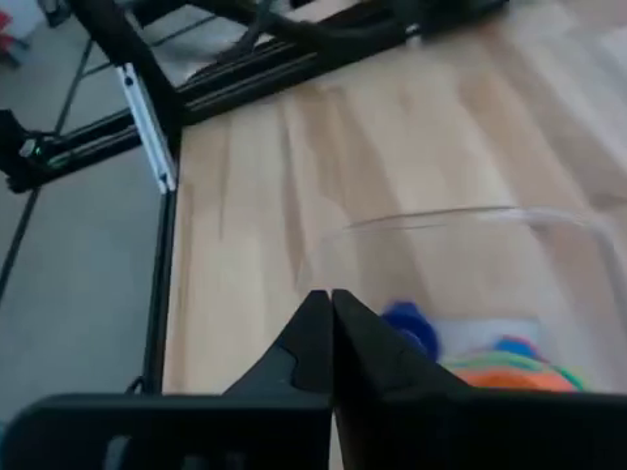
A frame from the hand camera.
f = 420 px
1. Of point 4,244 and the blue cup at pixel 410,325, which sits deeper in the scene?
The farther one is point 4,244.
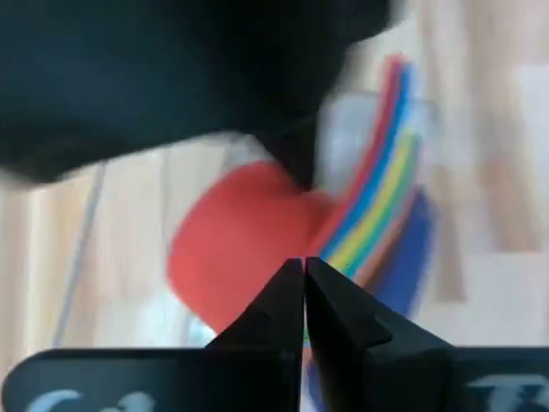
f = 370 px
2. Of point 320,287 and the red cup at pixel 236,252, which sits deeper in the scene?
The farther one is the red cup at pixel 236,252.
